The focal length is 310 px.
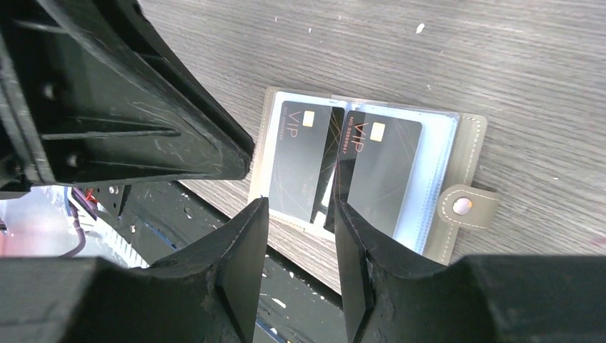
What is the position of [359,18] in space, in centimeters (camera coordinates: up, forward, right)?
(10.6, 21.1, 3.7)

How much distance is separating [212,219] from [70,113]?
0.18 meters

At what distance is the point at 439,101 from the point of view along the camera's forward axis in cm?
18.8

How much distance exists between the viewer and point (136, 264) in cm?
36.2

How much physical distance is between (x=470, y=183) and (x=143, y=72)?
0.18 metres

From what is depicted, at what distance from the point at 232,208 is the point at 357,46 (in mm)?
172

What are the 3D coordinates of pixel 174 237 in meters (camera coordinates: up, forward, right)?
(-0.069, 0.325, -0.138)

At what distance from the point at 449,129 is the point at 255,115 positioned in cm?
15.2

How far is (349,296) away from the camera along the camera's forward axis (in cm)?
9.5

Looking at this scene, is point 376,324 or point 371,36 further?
point 371,36

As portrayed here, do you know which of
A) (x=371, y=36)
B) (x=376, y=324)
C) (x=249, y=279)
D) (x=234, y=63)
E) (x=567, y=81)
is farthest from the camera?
(x=234, y=63)

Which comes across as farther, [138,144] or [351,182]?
[351,182]

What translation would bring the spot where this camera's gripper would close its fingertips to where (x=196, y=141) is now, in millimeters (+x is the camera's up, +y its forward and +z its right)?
(31, -14, -44)

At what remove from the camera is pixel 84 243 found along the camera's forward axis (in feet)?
1.34

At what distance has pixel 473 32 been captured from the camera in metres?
0.18

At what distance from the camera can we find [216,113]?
140 mm

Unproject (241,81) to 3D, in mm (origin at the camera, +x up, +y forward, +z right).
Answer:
(79, 268, -55)

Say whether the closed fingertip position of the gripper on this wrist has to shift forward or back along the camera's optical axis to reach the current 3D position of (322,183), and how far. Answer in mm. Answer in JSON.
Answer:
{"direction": "forward", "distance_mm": 72}

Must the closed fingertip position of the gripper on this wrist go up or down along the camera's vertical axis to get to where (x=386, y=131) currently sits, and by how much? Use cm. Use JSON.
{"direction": "up", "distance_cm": 4.3}

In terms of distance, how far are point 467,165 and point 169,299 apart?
17.9 cm

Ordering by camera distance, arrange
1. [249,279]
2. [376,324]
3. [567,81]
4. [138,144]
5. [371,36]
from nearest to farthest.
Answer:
1. [376,324]
2. [249,279]
3. [138,144]
4. [567,81]
5. [371,36]

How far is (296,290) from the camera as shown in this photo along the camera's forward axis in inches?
9.86

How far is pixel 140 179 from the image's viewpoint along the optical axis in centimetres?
13.9

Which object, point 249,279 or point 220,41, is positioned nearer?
point 249,279

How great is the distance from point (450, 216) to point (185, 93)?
15.3 cm

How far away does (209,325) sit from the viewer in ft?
0.21

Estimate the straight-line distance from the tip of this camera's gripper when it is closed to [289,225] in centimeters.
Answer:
10.5
